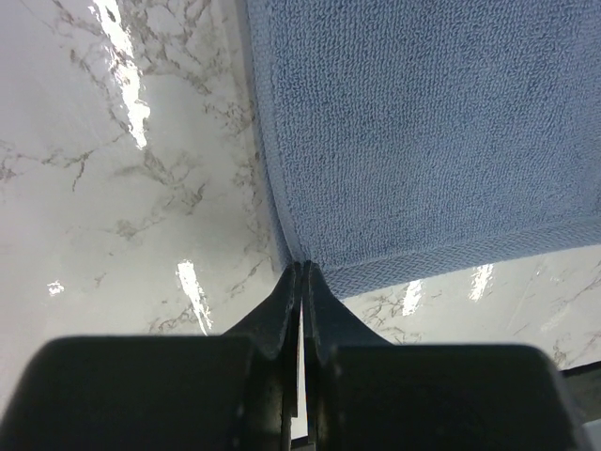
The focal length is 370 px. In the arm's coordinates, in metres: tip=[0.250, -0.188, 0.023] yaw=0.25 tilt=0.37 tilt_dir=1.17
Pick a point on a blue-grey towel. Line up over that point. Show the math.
Blue-grey towel: pixel (430, 129)
Going straight down, the gripper lands at: (297, 260)
Gap right in the image: about 0.051 m
Gap up in the image: about 0.053 m
Image right, in the arm's axes = (cos(yaw), sin(yaw)) = (cos(0.25), sin(0.25)) = (0.969, 0.247)
Image up, in the arm's axes = (-sin(yaw), cos(yaw)) = (-0.247, 0.969)
Move = gap right * image right + gap up * image up = 0.051 * (0.969, 0.247) + 0.053 * (-0.247, 0.969) = (0.036, 0.064) m
New position = tip + move = (0.250, -0.188) + (0.036, 0.064) = (0.286, -0.124) m
Distance to move = sqrt(0.036^2 + 0.064^2) = 0.073 m
Already lined up (within 0.02 m)? 0.073 >= 0.02, so no
